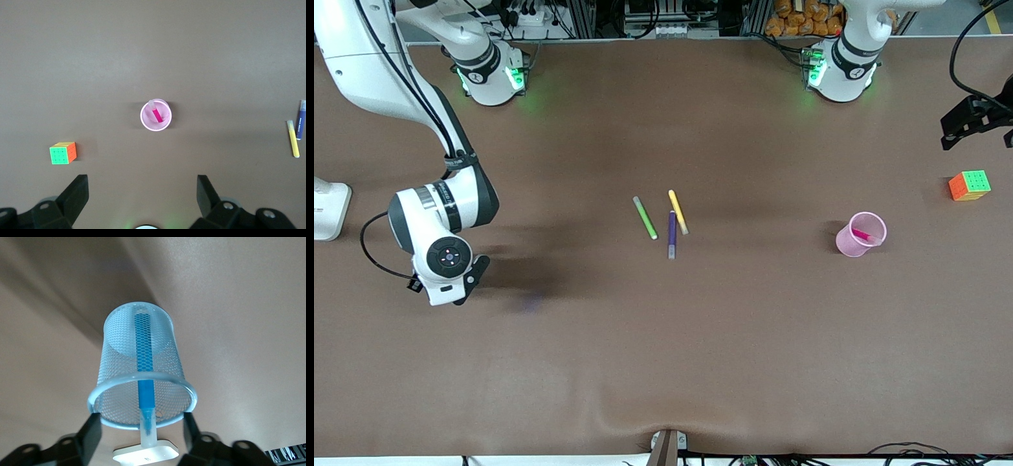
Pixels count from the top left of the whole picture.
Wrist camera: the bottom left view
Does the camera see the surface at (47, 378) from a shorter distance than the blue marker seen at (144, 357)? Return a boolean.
False
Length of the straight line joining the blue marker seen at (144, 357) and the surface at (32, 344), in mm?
Roughly 159 mm in a straight line.
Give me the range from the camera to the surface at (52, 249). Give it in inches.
I'd estimate 5.8 in.
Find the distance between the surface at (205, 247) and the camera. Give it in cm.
I'd estimate 15.5 cm.
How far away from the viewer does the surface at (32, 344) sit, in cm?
Close to 21.6 cm.
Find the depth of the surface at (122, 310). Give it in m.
Its depth is about 0.180 m.
